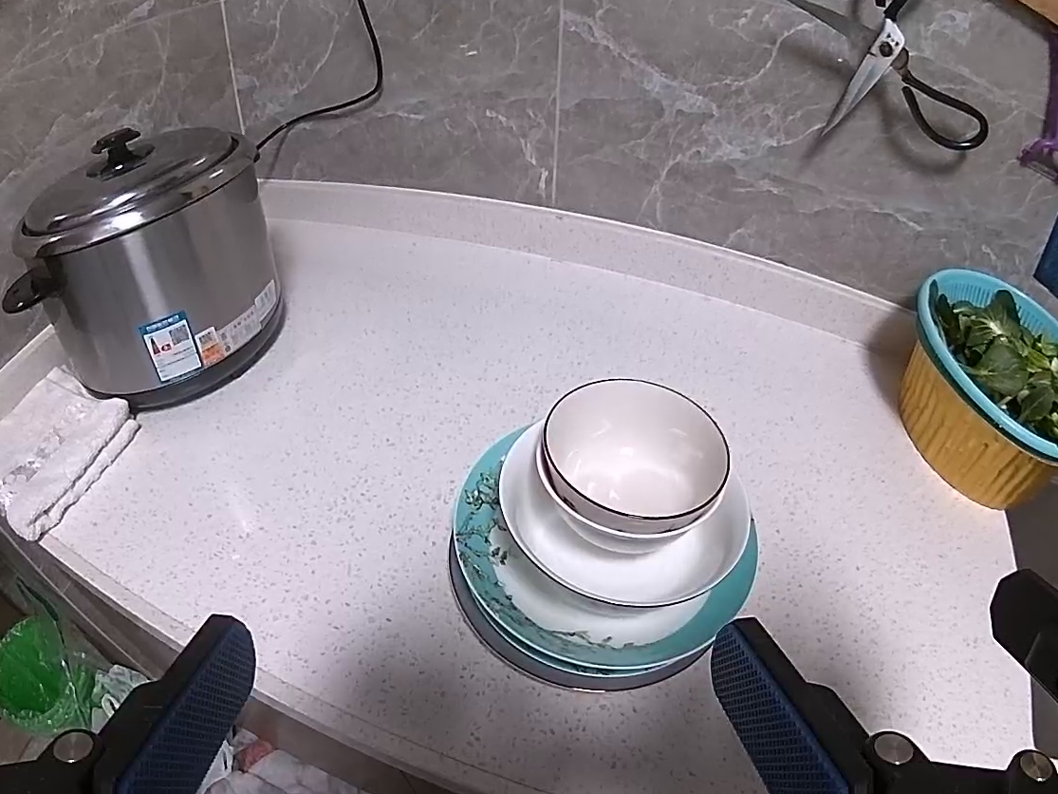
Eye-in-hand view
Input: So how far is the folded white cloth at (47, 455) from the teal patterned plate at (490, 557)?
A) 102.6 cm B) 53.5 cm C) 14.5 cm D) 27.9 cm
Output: B
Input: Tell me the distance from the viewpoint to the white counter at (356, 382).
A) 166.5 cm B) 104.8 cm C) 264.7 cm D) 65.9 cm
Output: D
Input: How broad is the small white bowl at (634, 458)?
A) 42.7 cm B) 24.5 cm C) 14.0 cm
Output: C
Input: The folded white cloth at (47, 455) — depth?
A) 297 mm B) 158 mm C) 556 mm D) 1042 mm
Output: C
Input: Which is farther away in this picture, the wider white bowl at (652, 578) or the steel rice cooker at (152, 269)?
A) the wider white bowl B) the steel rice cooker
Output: B
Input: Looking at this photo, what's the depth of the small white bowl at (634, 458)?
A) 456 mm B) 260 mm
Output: A
